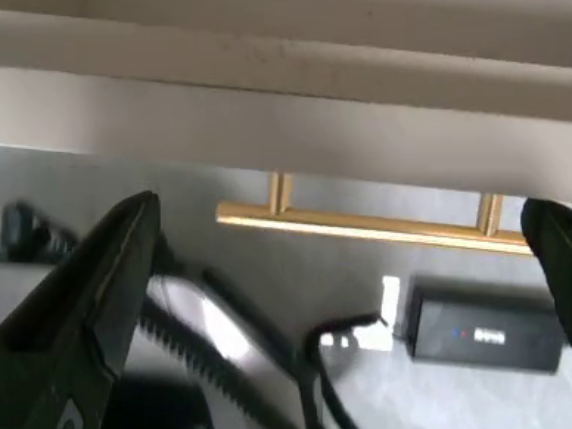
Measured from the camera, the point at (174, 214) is 67 cm away.
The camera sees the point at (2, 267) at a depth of 45 cm.
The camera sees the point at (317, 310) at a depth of 70 cm.
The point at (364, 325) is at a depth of 70 cm.
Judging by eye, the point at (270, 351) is 47 cm from the camera.
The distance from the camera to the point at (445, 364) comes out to 69 cm.
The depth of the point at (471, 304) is 67 cm.
